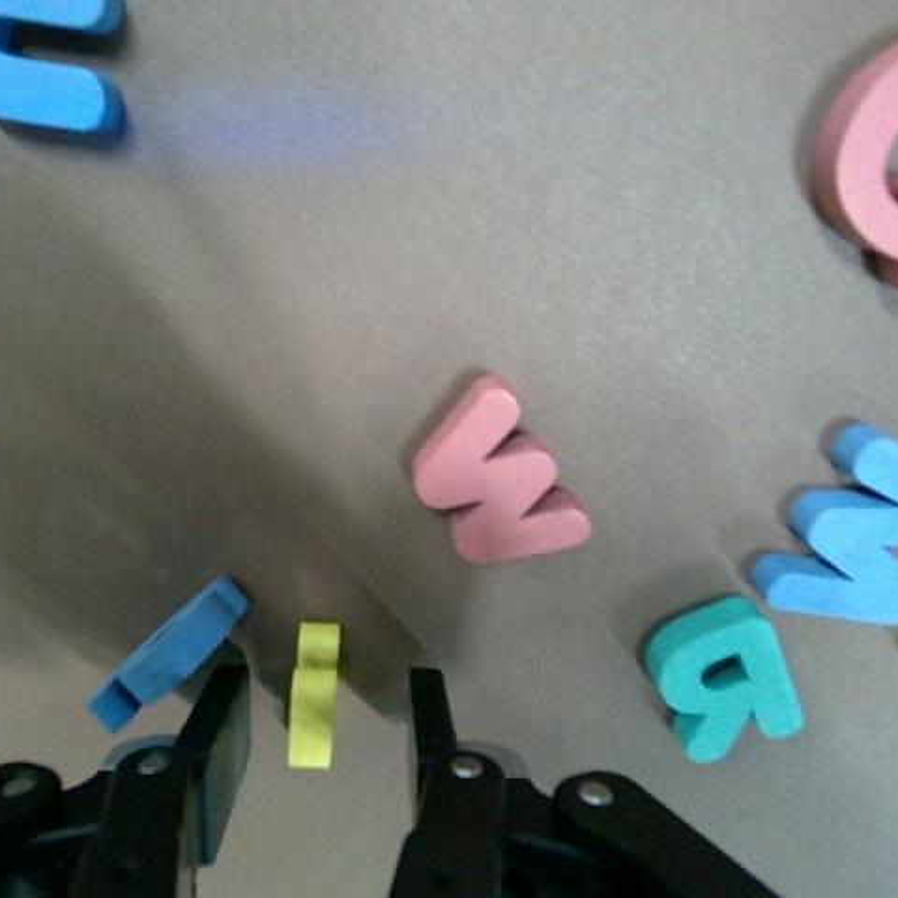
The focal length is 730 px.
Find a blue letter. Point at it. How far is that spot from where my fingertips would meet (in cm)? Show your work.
Where the fingertips would meet: pixel (326, 731), depth ≈ 16.4 cm
Blue letter: pixel (167, 651), depth ≈ 13.9 cm
Forward = object depth - fingertip depth = 13.9 - 16.4 = -2.5 cm
Right of the fingertips ≈ -2.9 cm
Down from the fingertips ≈ -2.5 cm
Total distance = sqrt(forward^2 + right^2 + down^2) = sqrt((-2.5)^2 + (-2.9)^2 + (-2.5)^2) = 4.6 cm
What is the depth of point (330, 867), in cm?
18.3
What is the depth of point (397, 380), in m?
0.13
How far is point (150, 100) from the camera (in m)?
0.11
